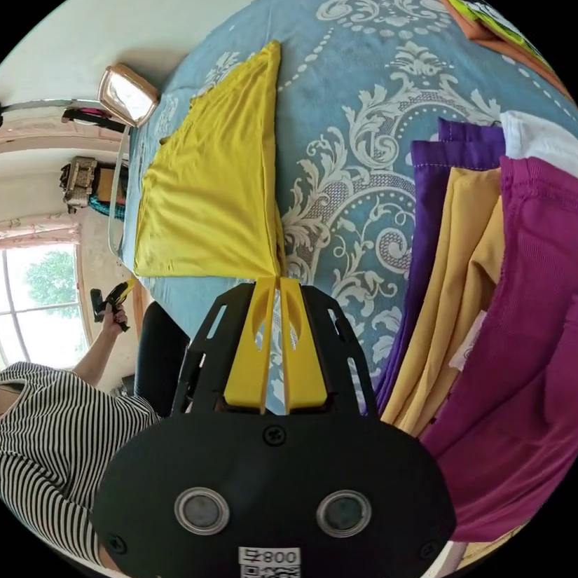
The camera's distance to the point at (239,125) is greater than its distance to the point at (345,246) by 6 cm.
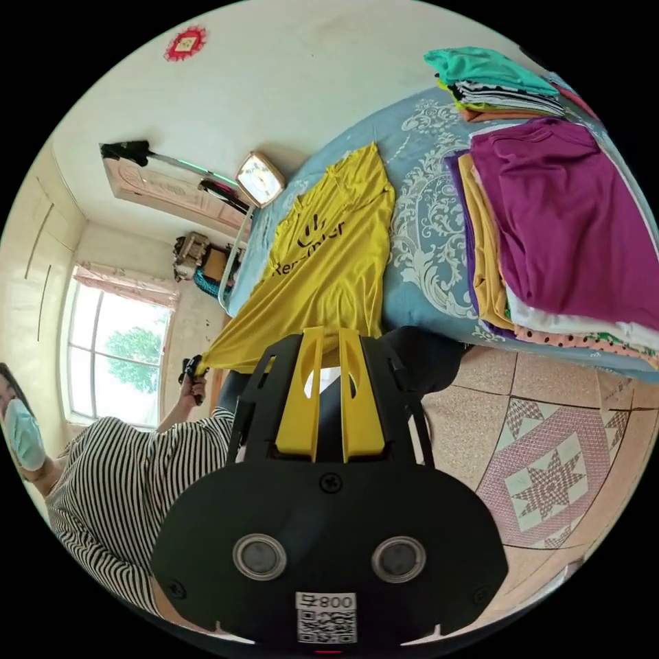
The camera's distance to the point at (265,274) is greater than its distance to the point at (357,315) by 42 cm.
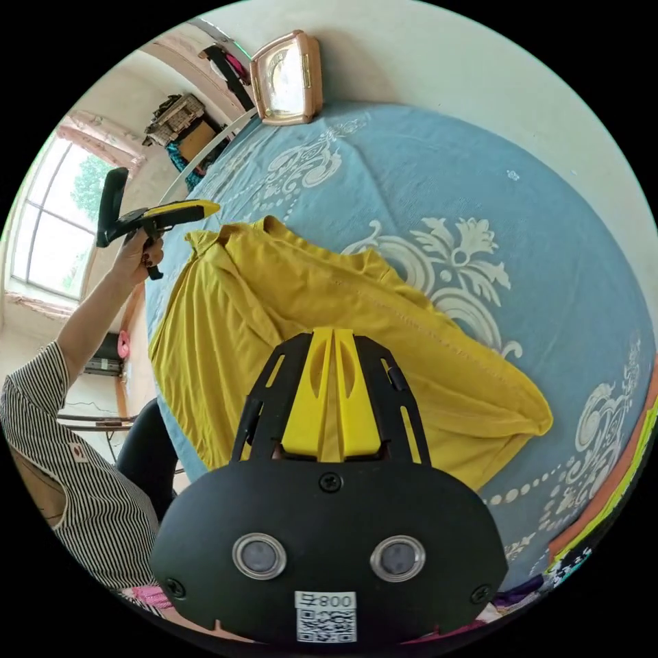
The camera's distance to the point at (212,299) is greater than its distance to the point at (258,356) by 6 cm.
